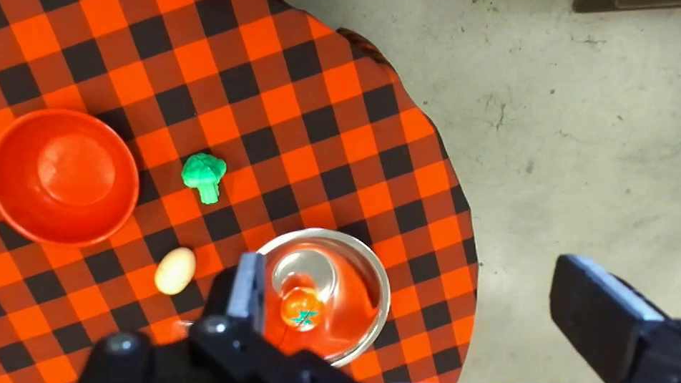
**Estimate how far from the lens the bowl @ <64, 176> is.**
It's about 61.8 centimeters away.

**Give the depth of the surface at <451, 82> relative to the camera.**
141.0 centimeters, roughly.

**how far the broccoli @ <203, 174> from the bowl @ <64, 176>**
About 17.8 centimeters.

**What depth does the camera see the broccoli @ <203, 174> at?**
The camera is 59.5 centimeters from the broccoli @ <203, 174>.

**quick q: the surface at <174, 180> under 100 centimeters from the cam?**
yes

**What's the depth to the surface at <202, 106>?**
About 62.5 centimeters from the camera.

